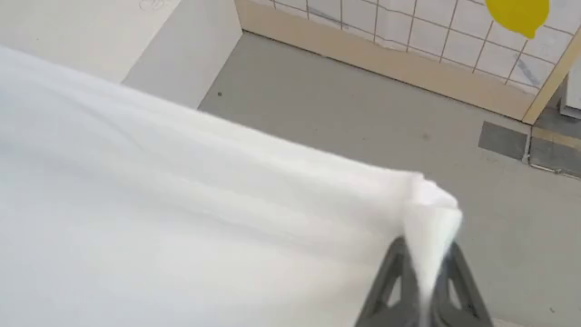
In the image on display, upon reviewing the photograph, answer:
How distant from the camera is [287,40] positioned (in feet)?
2.402

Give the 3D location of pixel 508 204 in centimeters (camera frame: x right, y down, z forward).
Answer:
(30.4, 5.6, 57.9)

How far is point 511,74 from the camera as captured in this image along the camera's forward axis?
1.893 ft

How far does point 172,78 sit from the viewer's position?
24.62 inches

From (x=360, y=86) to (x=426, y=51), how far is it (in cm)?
12.2

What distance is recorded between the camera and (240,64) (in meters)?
0.740

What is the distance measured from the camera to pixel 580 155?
0.602 m

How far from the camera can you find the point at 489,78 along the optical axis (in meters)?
0.602

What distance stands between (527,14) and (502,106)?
173mm

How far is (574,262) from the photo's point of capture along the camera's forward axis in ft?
1.733

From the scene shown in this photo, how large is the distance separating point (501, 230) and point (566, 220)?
101 millimetres

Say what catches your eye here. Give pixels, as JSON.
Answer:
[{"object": "white cloth", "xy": [54, 263]}]

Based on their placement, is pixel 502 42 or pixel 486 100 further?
pixel 486 100

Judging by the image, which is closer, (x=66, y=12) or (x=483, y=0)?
(x=483, y=0)

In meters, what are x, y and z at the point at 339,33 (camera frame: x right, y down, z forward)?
(0.072, -0.189, 0.670)

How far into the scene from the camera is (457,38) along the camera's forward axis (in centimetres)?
57.5

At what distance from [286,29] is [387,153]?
24.6 centimetres
